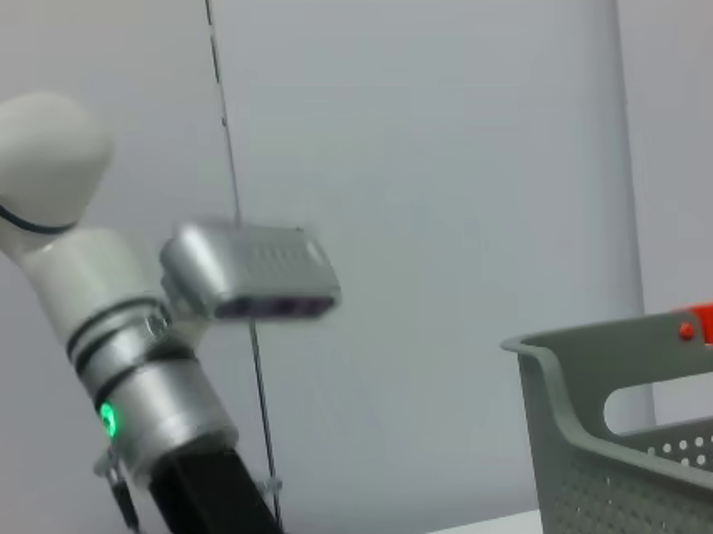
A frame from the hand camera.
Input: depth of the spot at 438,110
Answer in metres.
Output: 0.897
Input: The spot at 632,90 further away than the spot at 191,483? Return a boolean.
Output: true
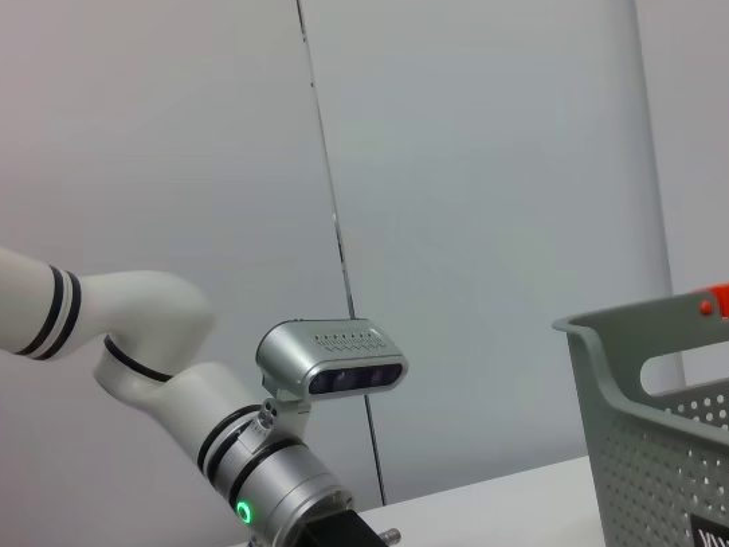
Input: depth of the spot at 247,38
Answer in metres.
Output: 0.827
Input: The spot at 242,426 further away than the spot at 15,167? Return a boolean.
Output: false
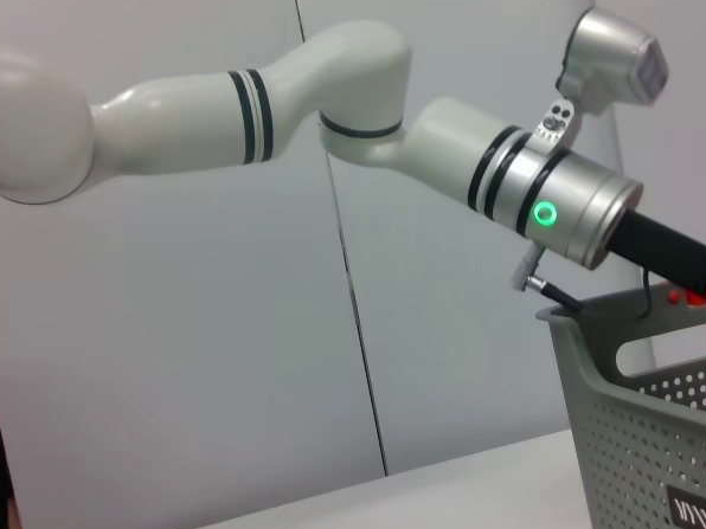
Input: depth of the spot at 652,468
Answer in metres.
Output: 0.399
